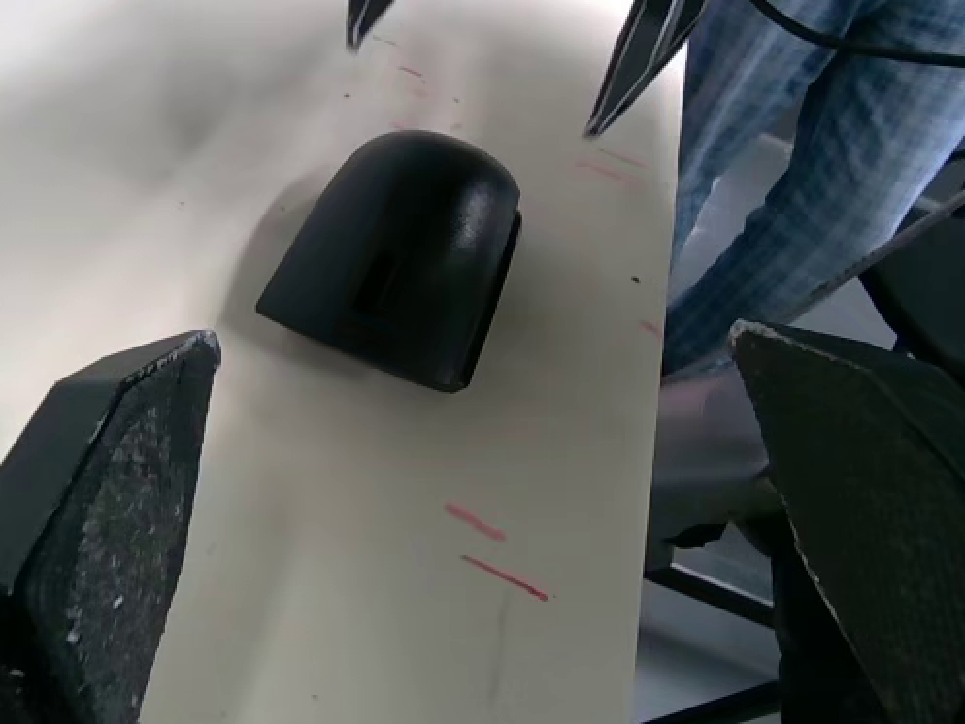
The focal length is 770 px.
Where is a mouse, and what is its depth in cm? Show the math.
Location: (400, 255)
Opposite edges: (313, 207), (500, 289)
Span in the image = sqrt((500 - 313)^2 + (289 - 207)^2) = 204 px
Real span ≈ 6.2 cm
Depth = focal length * real span / span in the image = 770 * 6.2 / 204 = 23.4 cm
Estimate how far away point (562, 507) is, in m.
0.198
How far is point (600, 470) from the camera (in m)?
0.210
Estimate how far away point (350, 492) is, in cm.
18.5
